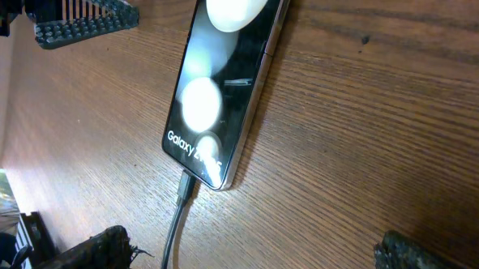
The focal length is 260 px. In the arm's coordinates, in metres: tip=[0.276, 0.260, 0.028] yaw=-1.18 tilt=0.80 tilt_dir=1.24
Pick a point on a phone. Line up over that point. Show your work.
Phone: at (235, 29)
Going straight down, the gripper lands at: (309, 222)
Offset right in the image ≈ -0.041 m
Offset up in the image ≈ 0.105 m
Image right, in the arm's axes = (cos(yaw), sin(yaw)) = (cos(-1.18), sin(-1.18)) = (0.381, -0.925)
Image up, in the arm's axes = (-sin(yaw), cos(yaw)) = (0.925, 0.381)
Move = offset right * image right + offset up * image up = -0.041 * (0.381, -0.925) + 0.105 * (0.925, 0.381) = (0.082, 0.078) m
Target = tip + move = (0.276, 0.260) + (0.082, 0.078) = (0.358, 0.338) m
Distance to move = sqrt(0.082^2 + 0.078^2) = 0.113 m
Lined up to begin with (within 0.02 m)? 0.113 >= 0.02, so no
